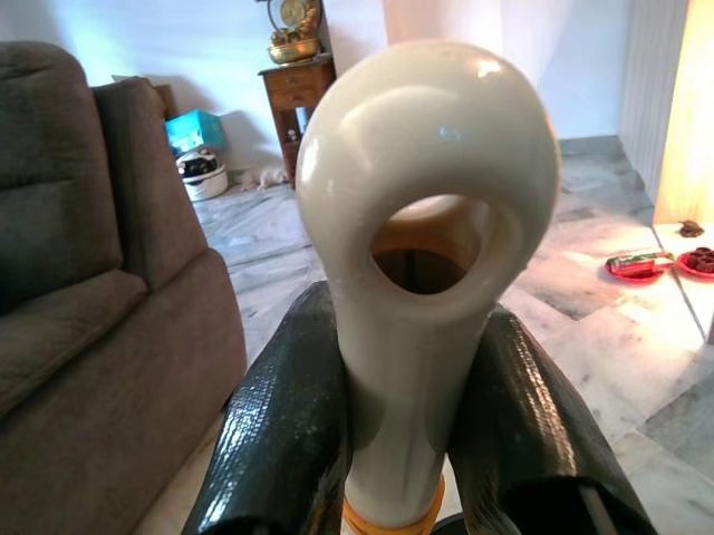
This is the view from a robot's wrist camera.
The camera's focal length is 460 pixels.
1. What's the z-distance of the point at (x=209, y=336) from the camera? Use cm.
Approx. 100.5 cm.
2. Report the depth value at the point at (x=210, y=280). Use cm.
Approx. 100.4 cm.
3. Between the point at (x=61, y=336) and the point at (x=686, y=375), how far is it? Use cm.
Approx. 127.3 cm.
4. Is the point at (x=61, y=336) more in the foreground than the point at (x=131, y=87)? Yes or no?
Yes.
5. quick check: the point at (x=122, y=99) or the point at (x=686, y=375) closer to cam?
The point at (x=122, y=99).
6. How far off is the point at (x=150, y=168) from whoever took this picture? Use cm.
Approx. 87.5 cm.
7. Checking: how far is the point at (x=150, y=168) from the point at (x=131, y=87)? Use cm.
Approx. 15.7 cm.
